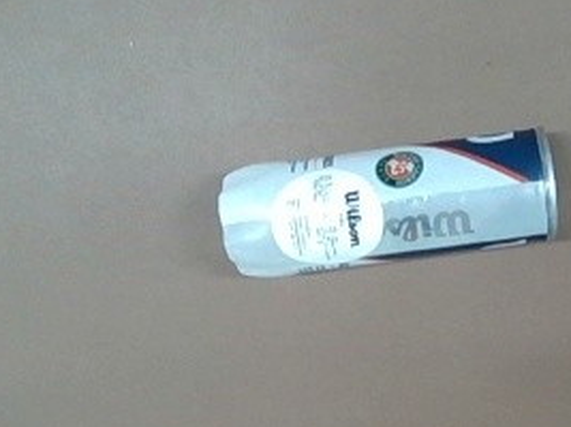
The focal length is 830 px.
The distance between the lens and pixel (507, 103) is 569 mm.
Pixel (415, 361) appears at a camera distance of 593 mm.
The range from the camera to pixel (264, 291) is 610 mm.
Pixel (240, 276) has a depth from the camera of 612 mm.
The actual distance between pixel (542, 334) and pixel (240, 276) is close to 222 mm.
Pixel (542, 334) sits 575 mm from the camera.
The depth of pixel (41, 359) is 645 mm.
